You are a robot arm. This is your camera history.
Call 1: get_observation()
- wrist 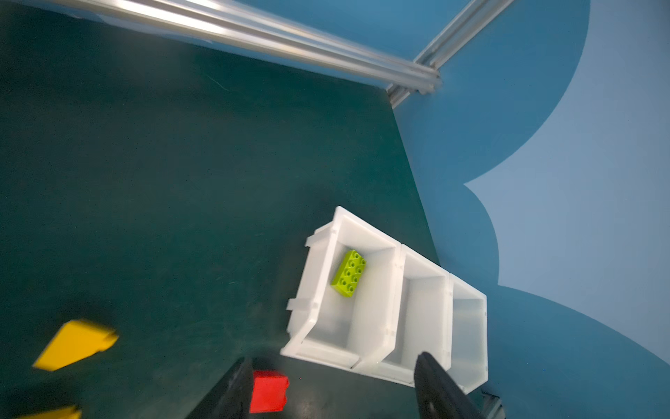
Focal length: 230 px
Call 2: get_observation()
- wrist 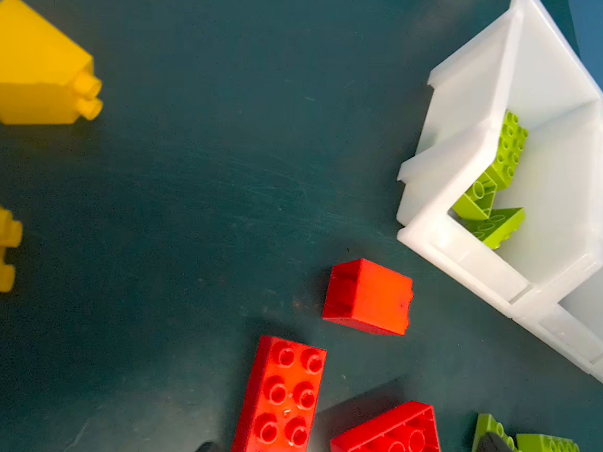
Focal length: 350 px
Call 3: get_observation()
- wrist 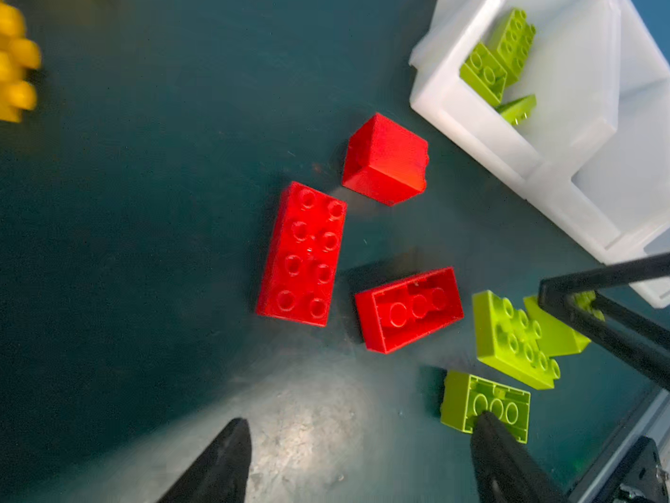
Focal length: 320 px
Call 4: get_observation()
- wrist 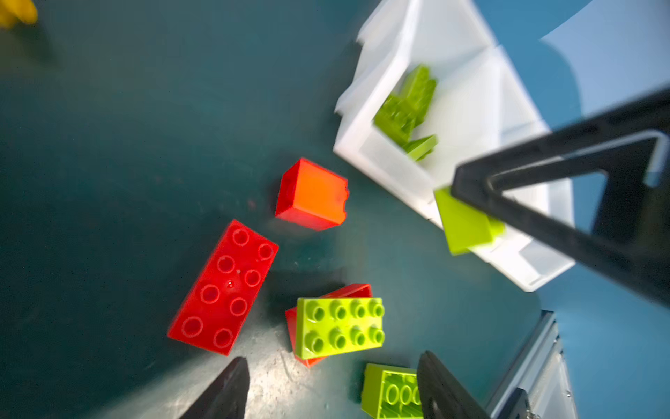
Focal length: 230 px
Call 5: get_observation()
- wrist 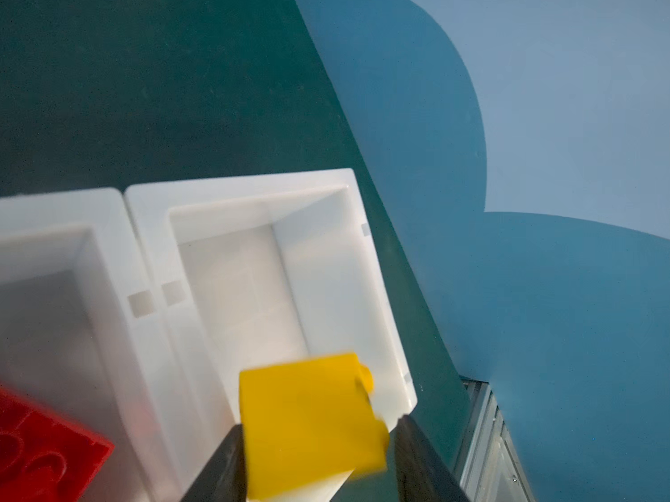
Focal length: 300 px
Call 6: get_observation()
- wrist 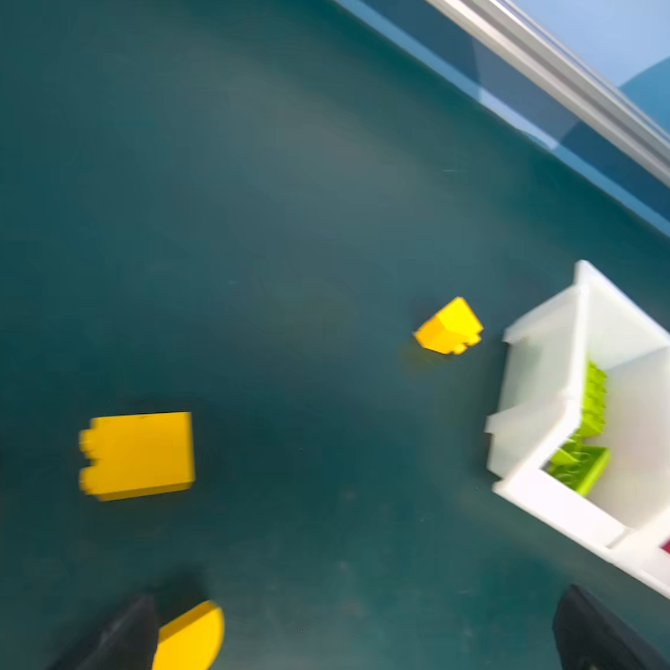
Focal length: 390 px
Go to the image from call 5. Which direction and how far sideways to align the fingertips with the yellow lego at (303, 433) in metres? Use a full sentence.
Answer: The lateral move that lines the hand up with the yellow lego at (303, 433) is 0.003 m to the left.
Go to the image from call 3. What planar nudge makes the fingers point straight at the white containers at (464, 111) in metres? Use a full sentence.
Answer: The end effector points straight at the white containers at (464, 111) after shifting 0.070 m to the right and 0.067 m up.
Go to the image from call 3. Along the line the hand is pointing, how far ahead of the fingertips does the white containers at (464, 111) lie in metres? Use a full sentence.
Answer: The remaining forward travel before the fingers are even with the white containers at (464, 111) is 0.148 m.
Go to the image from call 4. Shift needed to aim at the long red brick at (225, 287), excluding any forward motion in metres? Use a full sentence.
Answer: Centering the claw on the long red brick at (225, 287) means moving it 0.057 m to the left and 0.002 m up.
